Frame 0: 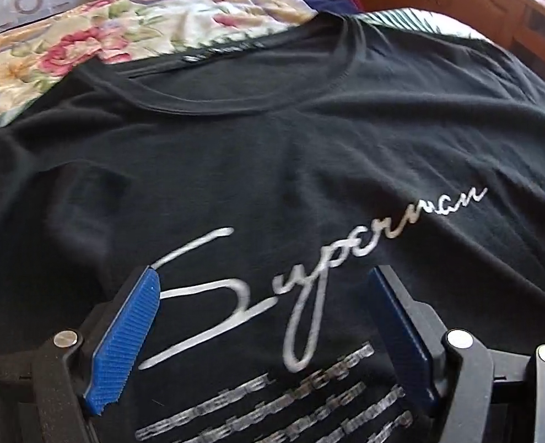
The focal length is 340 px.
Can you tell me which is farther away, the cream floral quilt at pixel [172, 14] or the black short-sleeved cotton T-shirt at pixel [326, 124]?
the cream floral quilt
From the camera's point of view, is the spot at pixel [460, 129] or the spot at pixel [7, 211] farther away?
the spot at pixel [460, 129]
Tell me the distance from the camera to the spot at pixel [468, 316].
approx. 12.0 cm
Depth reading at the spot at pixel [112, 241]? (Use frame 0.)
approx. 12.9 cm
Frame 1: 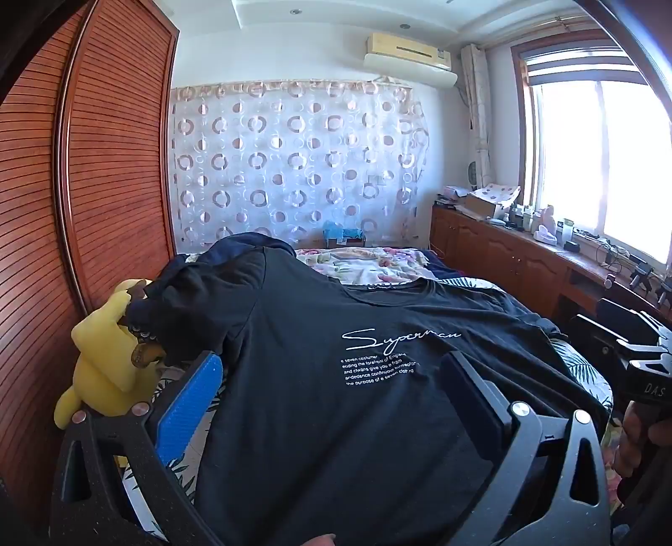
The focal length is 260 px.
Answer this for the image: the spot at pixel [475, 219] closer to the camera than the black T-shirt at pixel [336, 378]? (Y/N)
N
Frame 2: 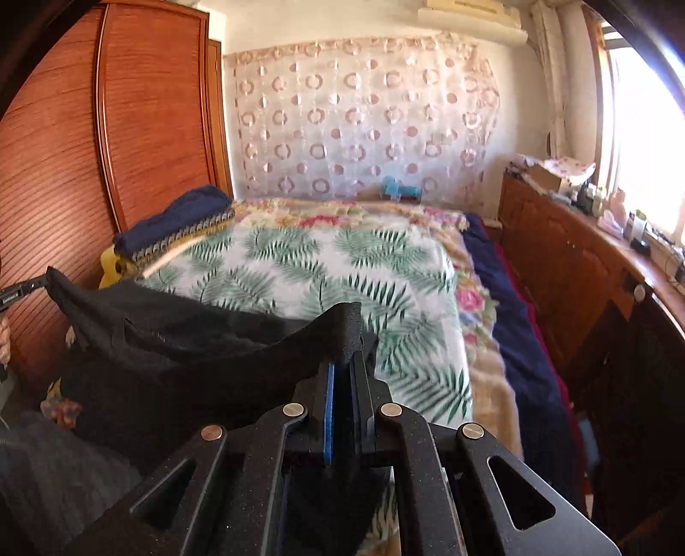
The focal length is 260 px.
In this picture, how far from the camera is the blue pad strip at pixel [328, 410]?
approx. 7.9 cm
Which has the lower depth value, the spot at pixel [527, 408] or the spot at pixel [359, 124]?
the spot at pixel [527, 408]
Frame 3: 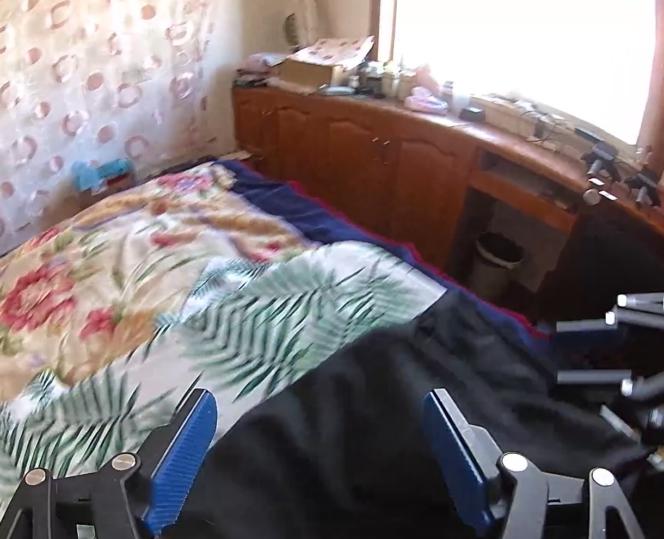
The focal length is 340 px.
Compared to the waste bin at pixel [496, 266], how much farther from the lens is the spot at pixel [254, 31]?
approx. 31.1 cm
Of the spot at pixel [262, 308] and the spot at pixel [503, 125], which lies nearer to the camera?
the spot at pixel [262, 308]
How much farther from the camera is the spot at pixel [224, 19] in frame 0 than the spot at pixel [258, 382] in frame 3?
53.7 cm
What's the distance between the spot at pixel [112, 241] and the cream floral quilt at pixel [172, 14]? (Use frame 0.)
approx. 87.1 cm
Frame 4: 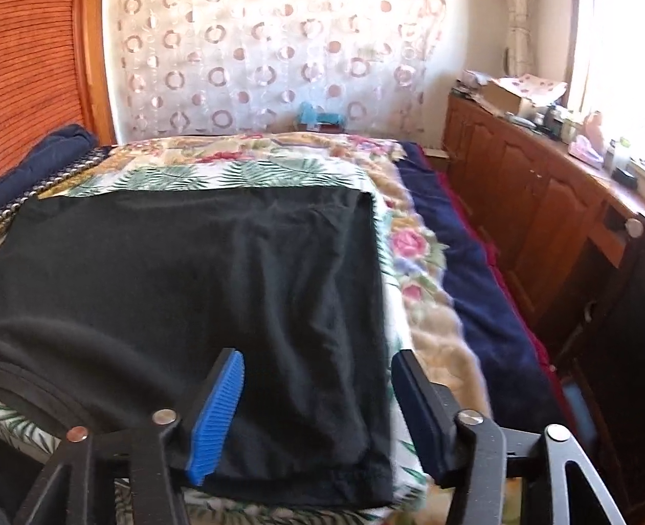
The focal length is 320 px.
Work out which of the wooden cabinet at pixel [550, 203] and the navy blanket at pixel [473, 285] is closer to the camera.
the navy blanket
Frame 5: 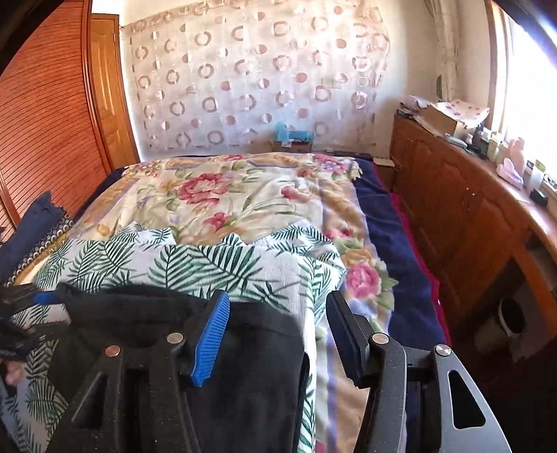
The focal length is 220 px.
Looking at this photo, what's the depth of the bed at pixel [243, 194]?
approx. 90.4 cm
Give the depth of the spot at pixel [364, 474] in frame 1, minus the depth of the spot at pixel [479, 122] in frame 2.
-134.3 cm
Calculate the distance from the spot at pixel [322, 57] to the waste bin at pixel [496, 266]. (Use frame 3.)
approx. 124.4 cm
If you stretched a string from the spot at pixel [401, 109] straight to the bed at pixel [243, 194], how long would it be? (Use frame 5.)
approx. 146.8 cm
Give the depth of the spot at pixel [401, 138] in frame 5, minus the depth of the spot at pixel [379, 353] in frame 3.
125.4 cm
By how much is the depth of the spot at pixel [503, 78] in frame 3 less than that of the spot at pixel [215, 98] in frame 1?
31.4 cm
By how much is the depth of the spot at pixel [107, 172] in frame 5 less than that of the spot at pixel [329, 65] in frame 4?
72.2 cm
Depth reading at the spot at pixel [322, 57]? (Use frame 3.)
approx. 140.7 cm
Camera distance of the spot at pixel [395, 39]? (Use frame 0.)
approx. 24.2 cm
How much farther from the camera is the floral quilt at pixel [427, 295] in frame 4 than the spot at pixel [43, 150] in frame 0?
48.6 cm
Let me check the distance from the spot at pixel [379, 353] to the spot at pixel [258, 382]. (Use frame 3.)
approx. 8.5 cm
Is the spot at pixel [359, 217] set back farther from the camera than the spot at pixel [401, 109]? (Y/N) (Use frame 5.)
N
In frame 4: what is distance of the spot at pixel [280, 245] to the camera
approx. 31.0 cm
